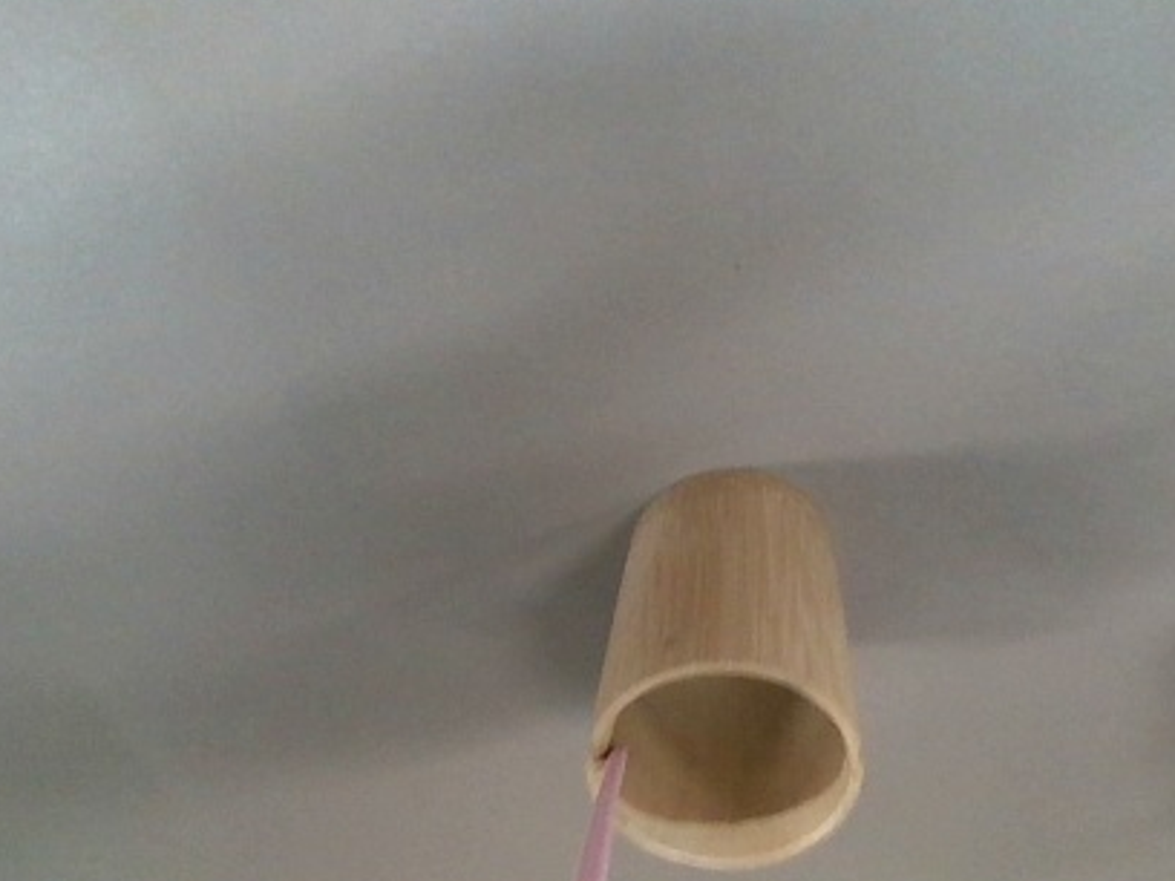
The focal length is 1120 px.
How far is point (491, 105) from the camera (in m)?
0.35
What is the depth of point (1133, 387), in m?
0.38
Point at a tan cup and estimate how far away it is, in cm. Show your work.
Location: (747, 732)
Edge pixels: (725, 473), (725, 868)
Span in the image = 868 - 473 = 395 px
True span ≈ 14.1 cm
Depth = focal length * true span / span in the image = 1120 * 14.1 / 395 = 40.0 cm
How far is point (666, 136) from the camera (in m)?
0.35
